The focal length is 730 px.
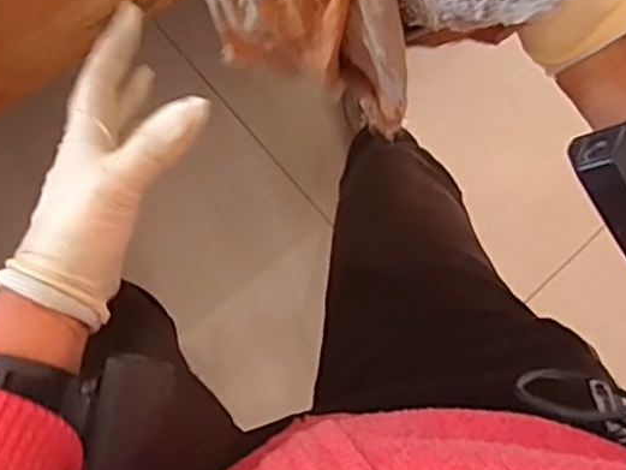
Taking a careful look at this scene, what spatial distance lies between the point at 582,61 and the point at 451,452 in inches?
6.67

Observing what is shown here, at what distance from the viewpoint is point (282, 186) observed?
1220mm

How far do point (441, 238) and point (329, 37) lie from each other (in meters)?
0.38

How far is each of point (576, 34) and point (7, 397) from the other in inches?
11.22

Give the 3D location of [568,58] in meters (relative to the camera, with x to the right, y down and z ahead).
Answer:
(0.110, -0.076, 0.307)

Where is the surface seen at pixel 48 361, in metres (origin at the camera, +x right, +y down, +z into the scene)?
(-0.124, 0.057, 0.349)

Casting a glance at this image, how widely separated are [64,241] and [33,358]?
55 millimetres

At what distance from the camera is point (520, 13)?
249 millimetres

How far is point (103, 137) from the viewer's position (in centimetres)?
37.7

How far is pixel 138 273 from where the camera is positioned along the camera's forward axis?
3.697 feet

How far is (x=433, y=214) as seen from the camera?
671mm

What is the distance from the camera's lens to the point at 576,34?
11.82 inches

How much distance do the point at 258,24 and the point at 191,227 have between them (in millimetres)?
884

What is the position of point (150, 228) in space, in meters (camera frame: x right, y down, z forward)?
(-0.266, -0.014, 1.197)

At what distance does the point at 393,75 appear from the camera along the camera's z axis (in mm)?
304

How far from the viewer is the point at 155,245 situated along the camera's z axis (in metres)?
1.17

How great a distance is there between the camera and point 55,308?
0.35 metres
